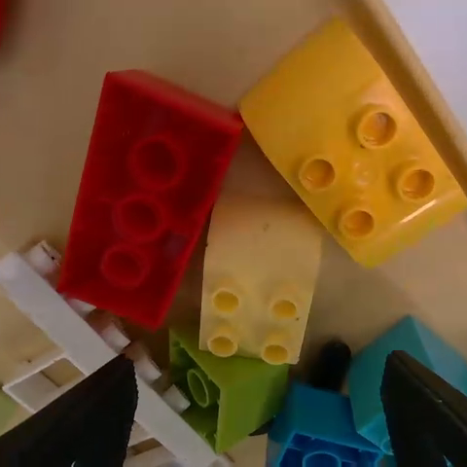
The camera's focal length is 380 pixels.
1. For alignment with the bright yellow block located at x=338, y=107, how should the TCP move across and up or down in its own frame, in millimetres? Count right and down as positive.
(18, -61)
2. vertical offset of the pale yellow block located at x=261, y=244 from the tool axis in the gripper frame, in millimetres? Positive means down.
-23
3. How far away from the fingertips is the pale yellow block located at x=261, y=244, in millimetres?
35
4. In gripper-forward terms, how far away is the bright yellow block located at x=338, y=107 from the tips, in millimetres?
20
